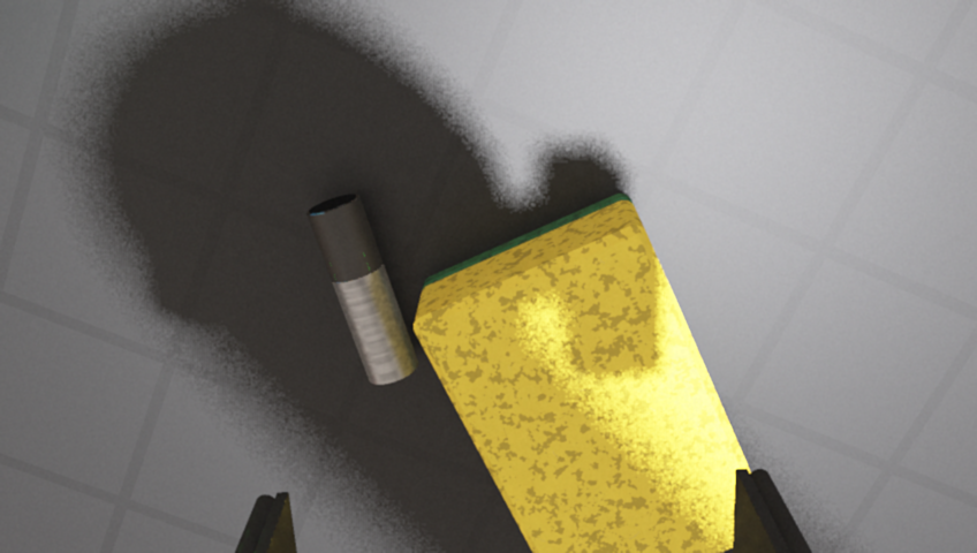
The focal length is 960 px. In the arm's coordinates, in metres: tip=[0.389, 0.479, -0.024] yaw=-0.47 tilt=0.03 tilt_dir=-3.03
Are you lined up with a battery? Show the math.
Battery: pixel (363, 288)
Spot straight below the gripper: (512, 358)
Gap right in the picture ≈ -0.038 m
Gap up in the picture ≈ 0.013 m
Picture right, in the arm's axes = (cos(yaw), sin(yaw)) = (cos(-0.47), sin(-0.47)) = (0.892, -0.453)
Picture up, in the arm's axes = (-sin(yaw), cos(yaw)) = (0.453, 0.892)
Move = gap right × picture right + gap up × picture up = -0.038 × (0.892, -0.453) + 0.013 × (0.453, 0.892) = (-0.028, 0.029) m
Target = tip + move = (0.389, 0.479) + (-0.028, 0.029) = (0.361, 0.508) m
Distance to move = √((-0.028)² + 0.029²) = 0.040 m
Lined up (within 0.02 m)? 0.040 ≥ 0.02, so no
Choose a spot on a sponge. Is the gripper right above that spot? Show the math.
Sponge: pixel (585, 388)
Spot straight below the gripper: (512, 358)
Gap right in the picture ≈ 0.017 m
Gap up in the picture ≈ -0.008 m
Picture right, in the arm's axes = (cos(yaw), sin(yaw)) = (cos(-0.47), sin(-0.47)) = (0.892, -0.453)
Picture up, in the arm's axes = (-sin(yaw), cos(yaw)) = (0.453, 0.892)
Move = gap right × picture right + gap up × picture up = 0.017 × (0.892, -0.453) + (-0.008) × (0.453, 0.892) = (0.012, -0.015) m
Target = tip + move = (0.389, 0.479) + (0.012, -0.015) = (0.401, 0.464) m
Distance to move = √(0.012² + (-0.015)²) = 0.019 m
Lined up (within 0.02 m)? 0.019 < 0.02, so yes
